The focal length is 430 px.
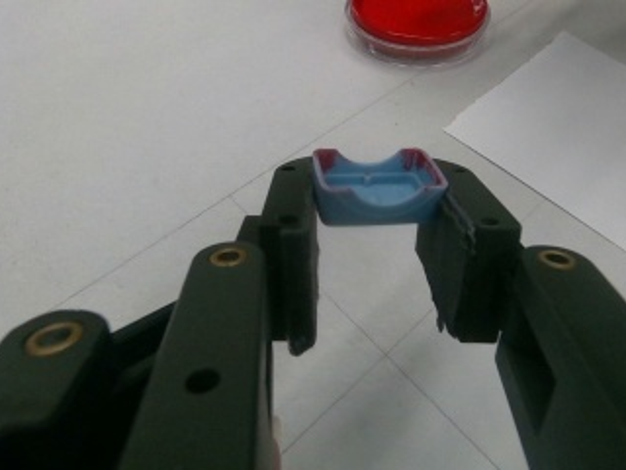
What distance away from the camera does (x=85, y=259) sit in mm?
169

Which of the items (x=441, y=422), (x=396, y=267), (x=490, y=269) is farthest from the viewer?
(x=396, y=267)

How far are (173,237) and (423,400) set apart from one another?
111mm

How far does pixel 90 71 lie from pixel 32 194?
0.086m

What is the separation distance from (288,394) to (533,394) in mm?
83

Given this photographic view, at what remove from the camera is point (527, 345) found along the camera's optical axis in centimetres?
7.3

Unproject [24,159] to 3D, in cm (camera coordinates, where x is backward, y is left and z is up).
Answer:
(-20.2, 13.2, 3.5)

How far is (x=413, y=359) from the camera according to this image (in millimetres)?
138

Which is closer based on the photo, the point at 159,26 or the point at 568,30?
the point at 568,30

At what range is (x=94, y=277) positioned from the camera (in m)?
0.164

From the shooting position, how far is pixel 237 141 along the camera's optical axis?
0.200 m

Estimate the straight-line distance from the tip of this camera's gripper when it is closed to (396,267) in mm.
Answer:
56

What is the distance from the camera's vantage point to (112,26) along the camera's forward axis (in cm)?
26.2

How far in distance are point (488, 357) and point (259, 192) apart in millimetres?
109

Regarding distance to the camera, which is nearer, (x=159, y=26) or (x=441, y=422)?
(x=441, y=422)

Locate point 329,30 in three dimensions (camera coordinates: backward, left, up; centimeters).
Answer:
(-24.7, -1.0, 11.9)

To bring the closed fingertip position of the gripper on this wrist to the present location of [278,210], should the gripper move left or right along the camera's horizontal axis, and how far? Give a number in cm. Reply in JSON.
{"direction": "left", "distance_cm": 1.8}

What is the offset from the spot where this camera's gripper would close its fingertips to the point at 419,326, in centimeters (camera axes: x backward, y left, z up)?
(-3.7, -2.5, -3.6)

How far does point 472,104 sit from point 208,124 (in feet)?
0.423

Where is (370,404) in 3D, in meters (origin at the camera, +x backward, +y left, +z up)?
(-0.131, -0.018, -0.053)

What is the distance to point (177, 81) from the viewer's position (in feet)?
0.749

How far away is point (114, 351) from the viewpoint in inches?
2.57

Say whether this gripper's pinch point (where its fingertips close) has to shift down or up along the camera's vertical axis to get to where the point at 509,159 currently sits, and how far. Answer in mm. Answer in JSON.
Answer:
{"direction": "up", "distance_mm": 29}

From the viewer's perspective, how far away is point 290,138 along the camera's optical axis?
0.655 ft

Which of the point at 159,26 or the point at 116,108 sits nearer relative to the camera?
the point at 116,108

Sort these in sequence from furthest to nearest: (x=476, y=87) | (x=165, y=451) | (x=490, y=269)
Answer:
(x=476, y=87) → (x=490, y=269) → (x=165, y=451)

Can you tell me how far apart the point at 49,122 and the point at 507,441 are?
0.785ft
